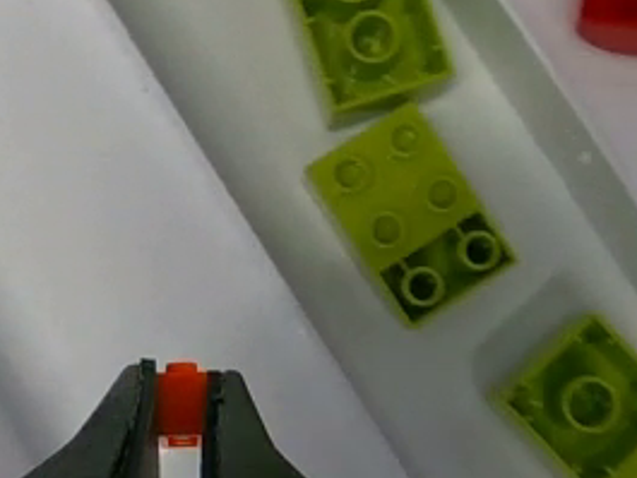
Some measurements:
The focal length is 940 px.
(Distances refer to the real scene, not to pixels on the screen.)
The direct distance between the point at 443,308 and the point at 616,6 works out to 3.4 inches.
In camera coordinates, the point at 37,118 has a depth of 9.8 inches.
The point at 501,104 appears at a camera distance of 10.1 inches.
The 3D distance between the point at 368,224 and the point at 37,118 comes to 3.7 inches.
Relative to the camera, the point at 532,318 sits at a depth of 9.9 inches.
The estimated distance from the point at 532,318 to the point at 501,104 is 2.2 inches.
